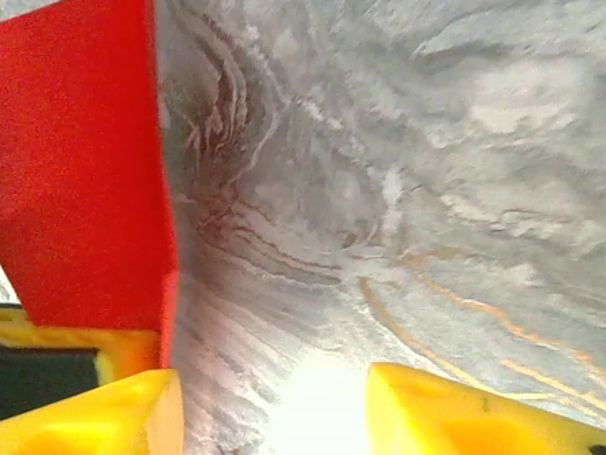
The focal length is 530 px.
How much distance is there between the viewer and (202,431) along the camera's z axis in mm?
201

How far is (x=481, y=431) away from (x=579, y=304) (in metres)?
0.051

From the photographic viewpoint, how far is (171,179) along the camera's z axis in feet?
0.635

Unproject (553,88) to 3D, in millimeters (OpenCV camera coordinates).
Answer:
(51, -28, 109)

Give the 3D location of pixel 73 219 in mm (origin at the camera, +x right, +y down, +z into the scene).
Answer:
(-68, -2, 153)

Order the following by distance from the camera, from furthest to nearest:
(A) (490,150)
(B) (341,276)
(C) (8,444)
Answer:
(B) (341,276) > (A) (490,150) > (C) (8,444)

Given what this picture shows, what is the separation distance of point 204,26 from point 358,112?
2.69 inches

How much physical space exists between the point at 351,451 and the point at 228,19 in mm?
134

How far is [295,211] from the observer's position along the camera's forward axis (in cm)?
15.7

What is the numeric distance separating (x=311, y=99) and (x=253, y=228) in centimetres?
4.6

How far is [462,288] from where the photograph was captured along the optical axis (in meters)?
0.128

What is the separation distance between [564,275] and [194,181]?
119mm

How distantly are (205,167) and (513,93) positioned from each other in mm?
103

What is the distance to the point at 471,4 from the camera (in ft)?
0.381

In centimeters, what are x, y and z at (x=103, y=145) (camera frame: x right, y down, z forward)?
(-5.7, -2.3, 14.8)

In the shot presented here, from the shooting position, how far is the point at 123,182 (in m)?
0.154

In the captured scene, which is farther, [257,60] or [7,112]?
[257,60]

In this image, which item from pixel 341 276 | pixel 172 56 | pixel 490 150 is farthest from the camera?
pixel 172 56

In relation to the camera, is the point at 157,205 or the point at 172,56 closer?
the point at 157,205

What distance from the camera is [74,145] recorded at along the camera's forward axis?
14.5 centimetres

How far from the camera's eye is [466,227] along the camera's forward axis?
125 mm

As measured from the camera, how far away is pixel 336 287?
0.497ft

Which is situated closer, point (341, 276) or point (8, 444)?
point (8, 444)
